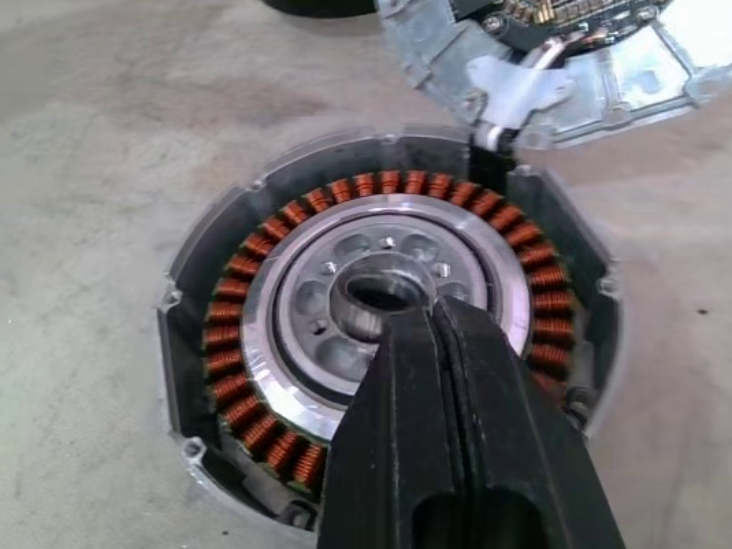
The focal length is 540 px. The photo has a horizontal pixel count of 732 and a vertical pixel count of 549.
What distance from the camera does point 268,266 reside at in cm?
11.0

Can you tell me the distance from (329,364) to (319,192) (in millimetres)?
42

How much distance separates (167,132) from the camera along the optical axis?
0.17 meters

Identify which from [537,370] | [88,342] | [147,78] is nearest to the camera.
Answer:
[537,370]

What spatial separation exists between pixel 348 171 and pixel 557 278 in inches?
2.13

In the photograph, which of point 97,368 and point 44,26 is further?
point 44,26

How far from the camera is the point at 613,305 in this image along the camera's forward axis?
0.320 ft

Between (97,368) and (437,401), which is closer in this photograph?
(437,401)

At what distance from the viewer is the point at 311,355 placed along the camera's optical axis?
9.8 centimetres

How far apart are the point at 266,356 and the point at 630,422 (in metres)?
0.07

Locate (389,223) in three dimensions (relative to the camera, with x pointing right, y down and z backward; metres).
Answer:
(0.005, -0.010, -0.109)

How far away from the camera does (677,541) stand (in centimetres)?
8.7

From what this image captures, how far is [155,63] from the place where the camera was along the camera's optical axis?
0.19m

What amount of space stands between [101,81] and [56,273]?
0.265ft

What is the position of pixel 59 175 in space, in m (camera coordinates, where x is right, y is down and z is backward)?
(-0.093, -0.030, -0.165)

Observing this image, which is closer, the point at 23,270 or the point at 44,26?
the point at 23,270

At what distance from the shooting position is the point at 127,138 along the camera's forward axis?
0.554 ft

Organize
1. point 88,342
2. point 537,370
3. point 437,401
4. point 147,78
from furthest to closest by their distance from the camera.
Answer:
1. point 147,78
2. point 88,342
3. point 537,370
4. point 437,401

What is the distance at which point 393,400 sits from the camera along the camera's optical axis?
6.3 cm

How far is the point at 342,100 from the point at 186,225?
0.192 feet

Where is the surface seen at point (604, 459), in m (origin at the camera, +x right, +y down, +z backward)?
(0.043, 0.034, -0.097)

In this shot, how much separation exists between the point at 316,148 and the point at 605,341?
73mm

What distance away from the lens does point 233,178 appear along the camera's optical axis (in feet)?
0.50
